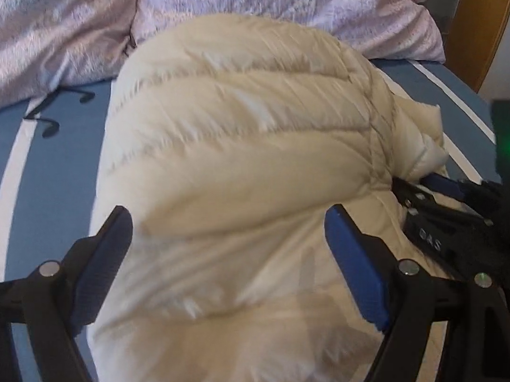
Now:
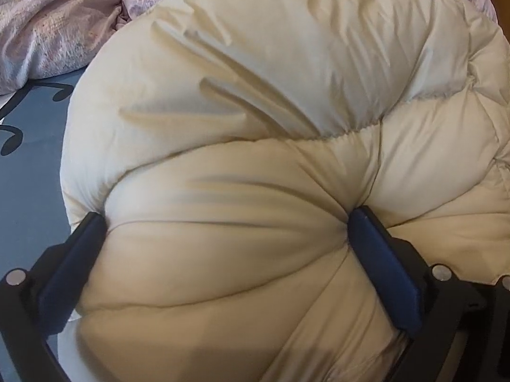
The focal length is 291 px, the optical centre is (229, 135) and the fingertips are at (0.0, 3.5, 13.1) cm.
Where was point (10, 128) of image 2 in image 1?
[48, 120]
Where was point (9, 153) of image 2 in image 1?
[49, 137]
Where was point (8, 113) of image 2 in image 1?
[43, 109]
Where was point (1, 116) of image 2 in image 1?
[37, 111]
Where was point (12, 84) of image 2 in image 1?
[45, 88]
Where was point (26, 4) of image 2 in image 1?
[62, 31]
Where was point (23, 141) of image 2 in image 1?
[60, 129]
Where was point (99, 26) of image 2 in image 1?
[114, 50]
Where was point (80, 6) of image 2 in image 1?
[101, 36]
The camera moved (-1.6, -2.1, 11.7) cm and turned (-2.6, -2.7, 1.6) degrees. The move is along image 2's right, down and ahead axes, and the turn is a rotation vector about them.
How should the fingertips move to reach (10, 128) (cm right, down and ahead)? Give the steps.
Same point in image 1: (48, 120)
Lens distortion: too large to triangulate
Estimated depth ≈ 21.1 cm
Right of the camera ≈ -20.1 cm
Down from the camera ≈ -0.6 cm
Offset = (right, down, depth) - fingertips = (-20.1, -0.6, 21.1) - (0.0, 3.5, 13.1) = (-20.1, -4.1, 8.0) cm
Between the fingers? no
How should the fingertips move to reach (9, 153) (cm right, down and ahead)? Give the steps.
Same point in image 1: (49, 137)
Lens distortion: too large to triangulate
Estimated depth ≈ 19.0 cm
Right of the camera ≈ -18.2 cm
Down from the camera ≈ 1.5 cm
Offset = (right, down, depth) - fingertips = (-18.2, 1.5, 19.0) - (0.0, 3.5, 13.1) = (-18.2, -2.0, 5.9) cm
Between the fingers? no
